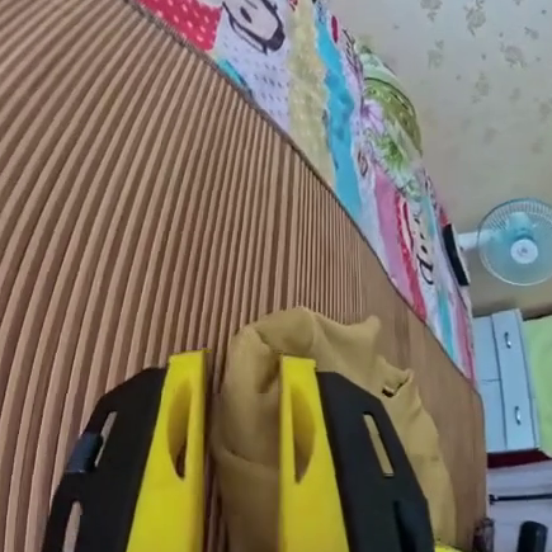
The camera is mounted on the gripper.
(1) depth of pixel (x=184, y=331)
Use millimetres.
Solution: 220 mm
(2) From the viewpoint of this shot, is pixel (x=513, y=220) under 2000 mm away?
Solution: yes
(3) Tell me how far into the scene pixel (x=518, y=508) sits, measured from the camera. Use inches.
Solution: 74.2 in
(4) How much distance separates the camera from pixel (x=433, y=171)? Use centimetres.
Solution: 148.4 cm
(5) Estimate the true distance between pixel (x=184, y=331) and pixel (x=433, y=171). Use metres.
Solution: 1.547 m
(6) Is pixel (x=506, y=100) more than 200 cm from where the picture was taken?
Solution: no
